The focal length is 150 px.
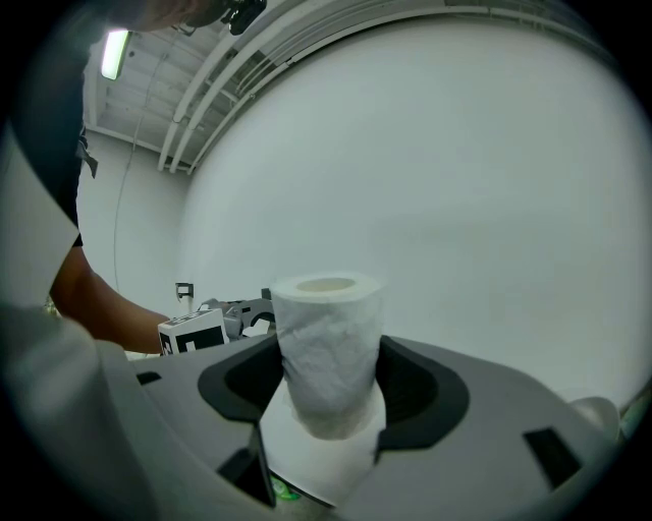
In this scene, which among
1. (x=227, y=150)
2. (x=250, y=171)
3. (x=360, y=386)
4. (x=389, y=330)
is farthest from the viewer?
(x=227, y=150)

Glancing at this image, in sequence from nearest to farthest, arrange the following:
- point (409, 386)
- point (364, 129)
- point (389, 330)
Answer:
point (409, 386) < point (389, 330) < point (364, 129)

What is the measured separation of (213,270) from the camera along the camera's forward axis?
680 mm

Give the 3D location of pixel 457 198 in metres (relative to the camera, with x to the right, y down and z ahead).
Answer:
(0.229, -0.105, 0.211)

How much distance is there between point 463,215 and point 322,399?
12.31 inches

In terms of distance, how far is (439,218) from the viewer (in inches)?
8.96

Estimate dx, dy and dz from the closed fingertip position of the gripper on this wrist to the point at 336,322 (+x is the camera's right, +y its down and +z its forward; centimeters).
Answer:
(1.2, -2.1, -3.3)

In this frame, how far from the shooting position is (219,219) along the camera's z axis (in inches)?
28.23

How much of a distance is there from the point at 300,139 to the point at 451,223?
53.3cm

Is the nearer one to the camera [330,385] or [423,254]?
[330,385]

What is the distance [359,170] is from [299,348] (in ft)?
1.207

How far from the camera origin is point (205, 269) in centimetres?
75.8

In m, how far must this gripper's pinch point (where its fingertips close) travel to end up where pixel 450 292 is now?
0.225

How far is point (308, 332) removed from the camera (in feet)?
0.247

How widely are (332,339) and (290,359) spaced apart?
3.4 centimetres

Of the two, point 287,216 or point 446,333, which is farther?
point 287,216

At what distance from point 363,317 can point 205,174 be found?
70.77 inches

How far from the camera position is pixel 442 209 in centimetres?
22.6

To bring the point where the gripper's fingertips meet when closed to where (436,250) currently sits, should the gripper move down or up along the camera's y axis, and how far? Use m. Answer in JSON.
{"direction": "up", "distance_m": 0.066}

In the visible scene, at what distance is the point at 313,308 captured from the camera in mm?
72

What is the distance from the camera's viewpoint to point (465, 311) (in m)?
0.186

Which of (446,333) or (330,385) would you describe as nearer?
(330,385)

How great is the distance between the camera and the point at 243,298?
50.0 centimetres

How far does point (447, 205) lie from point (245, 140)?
108.8 centimetres

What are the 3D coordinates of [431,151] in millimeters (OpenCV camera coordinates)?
(214, -222, 242)

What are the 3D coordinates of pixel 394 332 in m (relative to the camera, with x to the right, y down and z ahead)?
(0.119, 0.130, 0.244)

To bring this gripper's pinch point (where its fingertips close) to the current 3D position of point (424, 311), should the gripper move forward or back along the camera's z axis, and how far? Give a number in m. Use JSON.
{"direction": "forward", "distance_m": 0.116}
